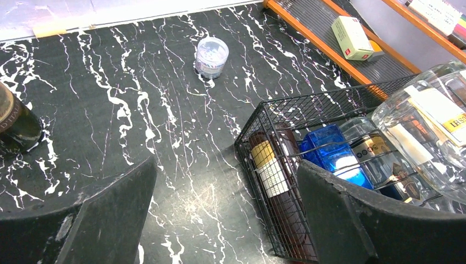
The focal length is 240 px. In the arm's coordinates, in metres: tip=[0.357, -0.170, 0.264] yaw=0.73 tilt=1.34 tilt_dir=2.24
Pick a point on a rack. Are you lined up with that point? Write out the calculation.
Rack: at (305, 112)
Spot straight below the gripper: (188, 214)
Error right in the image ≈ 0.228 m
Error up in the image ≈ 0.211 m
Image right, in the arm's axes = (cos(yaw), sin(yaw)) = (cos(0.73), sin(0.73)) = (0.745, 0.667)
Image up, in the arm's axes = (-sin(yaw), cos(yaw)) = (-0.667, 0.745)
Move = error right × image right + error up × image up = 0.228 × (0.745, 0.667) + 0.211 × (-0.667, 0.745) = (0.029, 0.309) m
Target = tip + move = (0.357, -0.170) + (0.029, 0.309) = (0.386, 0.139) m
Length of the move = √(0.029² + 0.309²) = 0.310 m
Lined up (within 0.02 m)? 0.310 ≥ 0.02, so no
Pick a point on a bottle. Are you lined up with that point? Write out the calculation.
Bottle: at (20, 123)
Spot straight below the gripper: (188, 214)
Error right in the image ≈ -0.233 m
Error up in the image ≈ 0.096 m
Image right, in the arm's axes = (cos(yaw), sin(yaw)) = (cos(0.73), sin(0.73)) = (0.745, 0.667)
Image up, in the arm's axes = (-sin(yaw), cos(yaw)) = (-0.667, 0.745)
Move = error right × image right + error up × image up = -0.233 × (0.745, 0.667) + 0.096 × (-0.667, 0.745) = (-0.238, -0.084) m
Target = tip + move = (0.357, -0.170) + (-0.238, -0.084) = (0.119, -0.254) m
Length of the move = √((-0.238)² + (-0.084)²) = 0.252 m
Lined up (within 0.02 m)? 0.252 ≥ 0.02, so no
